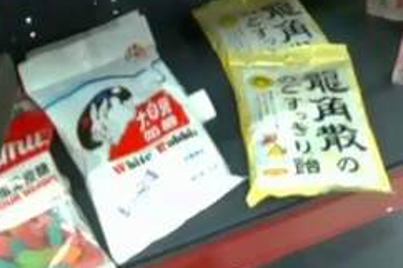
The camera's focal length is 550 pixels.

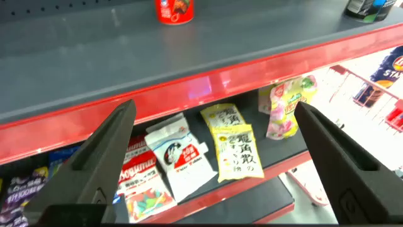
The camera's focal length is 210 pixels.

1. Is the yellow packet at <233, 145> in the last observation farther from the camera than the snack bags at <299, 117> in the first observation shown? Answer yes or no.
Yes
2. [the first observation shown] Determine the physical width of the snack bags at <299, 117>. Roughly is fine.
5 in
